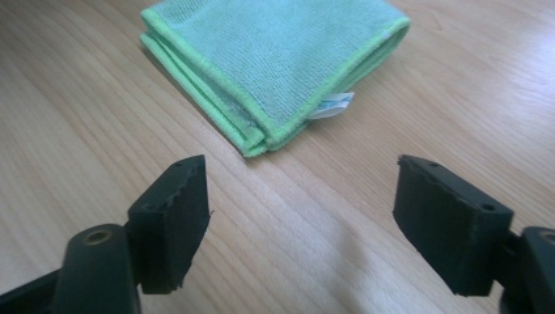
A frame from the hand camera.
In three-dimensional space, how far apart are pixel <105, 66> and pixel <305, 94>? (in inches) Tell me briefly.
Roughly 5.2 inches in a straight line.

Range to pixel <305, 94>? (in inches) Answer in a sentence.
I'd say 5.8 inches.

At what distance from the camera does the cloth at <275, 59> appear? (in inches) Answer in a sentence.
I'd say 6.1 inches.

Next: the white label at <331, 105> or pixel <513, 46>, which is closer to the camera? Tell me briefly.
The white label at <331, 105>, it seems.

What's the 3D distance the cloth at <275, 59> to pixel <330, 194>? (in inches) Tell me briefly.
Estimated: 3.1 inches.

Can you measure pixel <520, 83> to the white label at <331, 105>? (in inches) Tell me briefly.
approx 5.2 inches

